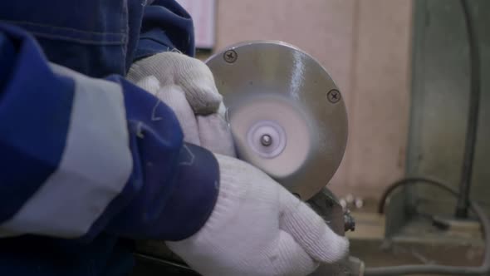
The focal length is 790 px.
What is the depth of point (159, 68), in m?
0.819
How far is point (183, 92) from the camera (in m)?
0.760
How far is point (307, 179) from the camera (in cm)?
80.9
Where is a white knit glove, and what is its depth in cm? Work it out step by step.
Position in the image: (187, 97)
Edge pixels: (150, 56), (234, 155)
Size in pixels = sqrt((234 - 150)^2 + (155 - 56)^2) = 130 px
Physical size ≈ 12.5 cm
Distance = focal length * physical size / size in pixels = 790 * 12.5 / 130 = 76.0 cm
